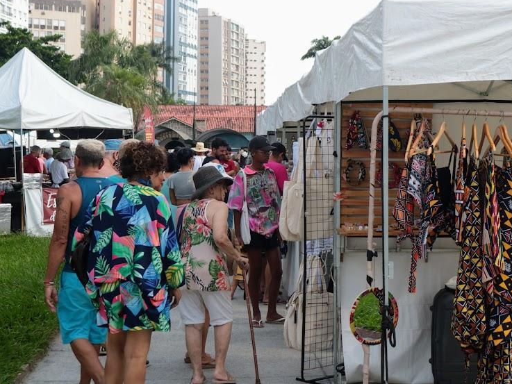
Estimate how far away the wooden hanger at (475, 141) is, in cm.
472.5
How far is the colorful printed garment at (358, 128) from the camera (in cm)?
592.2
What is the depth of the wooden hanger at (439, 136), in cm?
464.8
